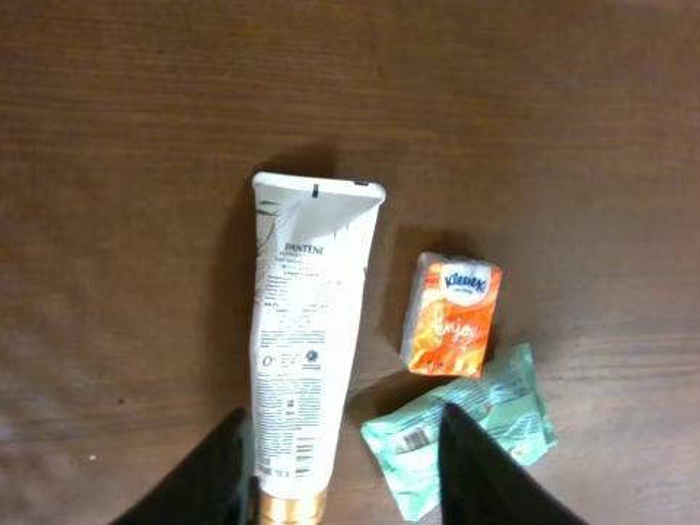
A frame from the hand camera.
Scanning the photo from the right edge inward, does the soft light green packet near [499, 398] show up earlier than the white tube? yes
If the white tube were knocked directly away from the soft light green packet near [499, 398], would it slide toward the left or right edge of the picture? left
The small orange carton near [457, 282] never gets reached by a sideways scan starting at the image centre if the scan goes which way, right or left? left
If the small orange carton near [457, 282] is the target, which direction of camera turn would correct the aim, left or right? right
